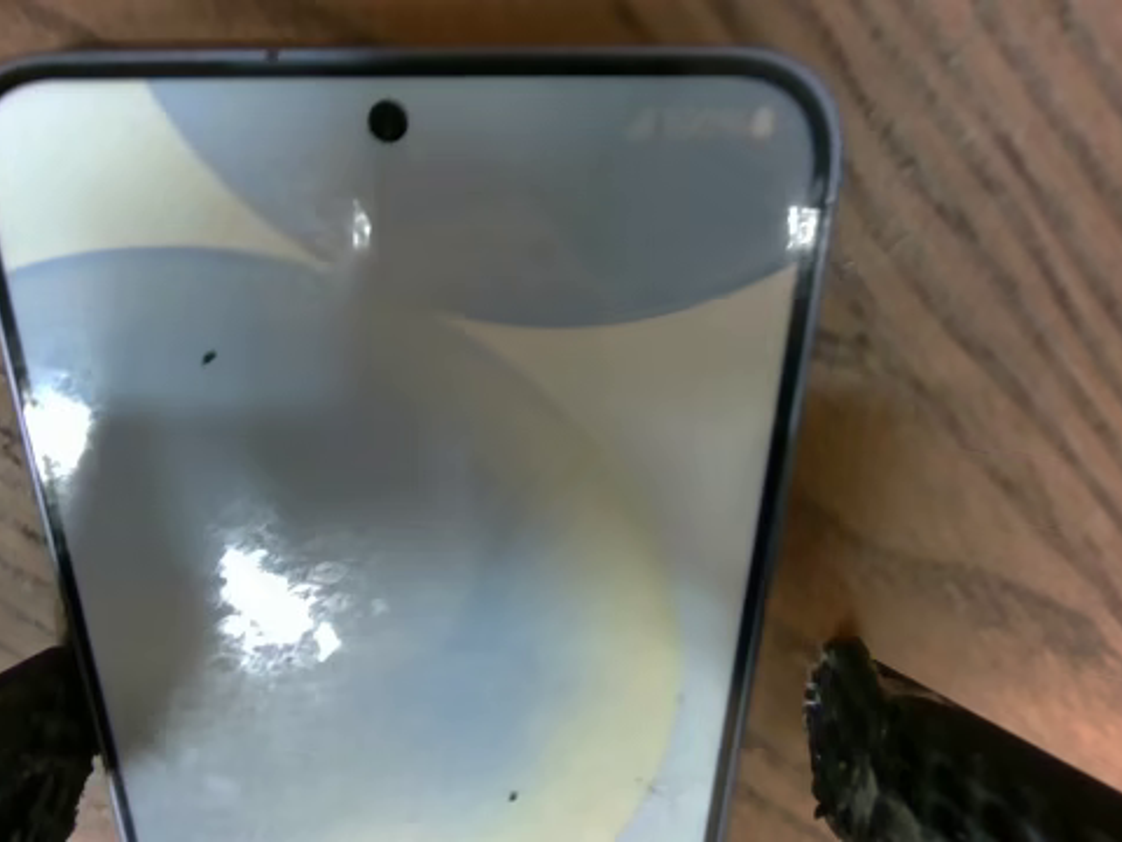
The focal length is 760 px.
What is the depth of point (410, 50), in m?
0.069
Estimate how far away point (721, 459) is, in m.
0.080
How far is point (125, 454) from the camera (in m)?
0.079
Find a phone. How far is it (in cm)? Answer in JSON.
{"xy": [405, 284], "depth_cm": 7.2}
